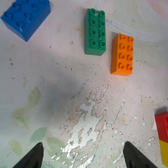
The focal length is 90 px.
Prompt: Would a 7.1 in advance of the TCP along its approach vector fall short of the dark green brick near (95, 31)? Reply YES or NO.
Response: NO

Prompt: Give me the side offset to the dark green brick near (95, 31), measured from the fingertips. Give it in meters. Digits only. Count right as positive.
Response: +0.018

